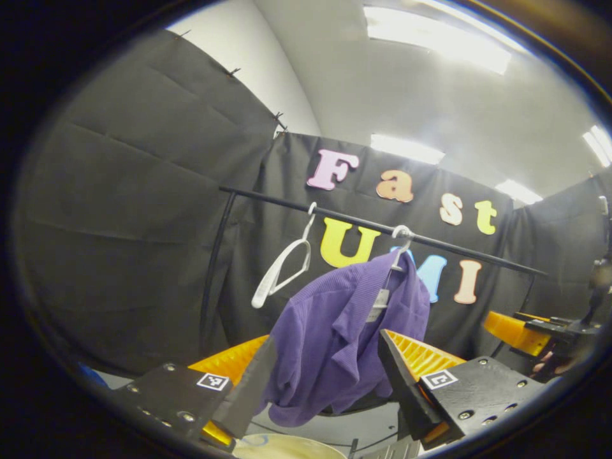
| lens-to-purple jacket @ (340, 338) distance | 32 centimeters |
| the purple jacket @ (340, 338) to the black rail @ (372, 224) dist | 28 centimeters |
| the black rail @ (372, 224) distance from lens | 44 centimeters |
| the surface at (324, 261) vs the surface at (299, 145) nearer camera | the surface at (324, 261) |
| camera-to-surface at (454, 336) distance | 83 centimeters |
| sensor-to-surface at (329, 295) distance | 34 centimeters |
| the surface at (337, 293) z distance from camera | 34 centimeters |
